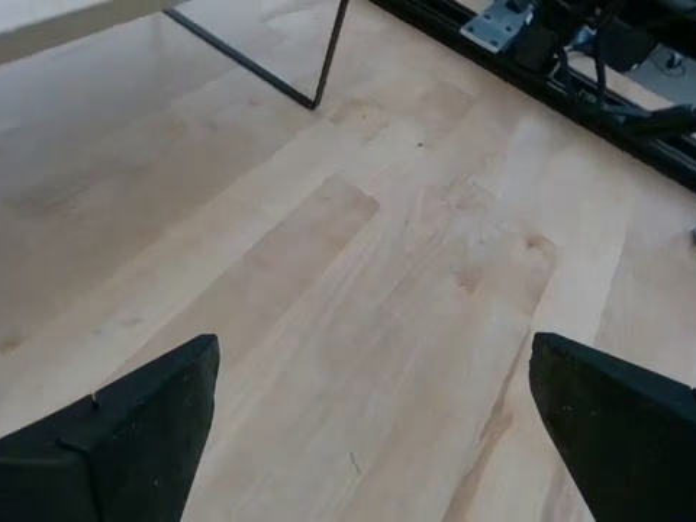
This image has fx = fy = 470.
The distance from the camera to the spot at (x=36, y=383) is 23.0 centimeters.
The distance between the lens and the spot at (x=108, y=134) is 33.8 centimeters.
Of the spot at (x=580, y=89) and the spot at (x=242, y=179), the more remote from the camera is the spot at (x=580, y=89).
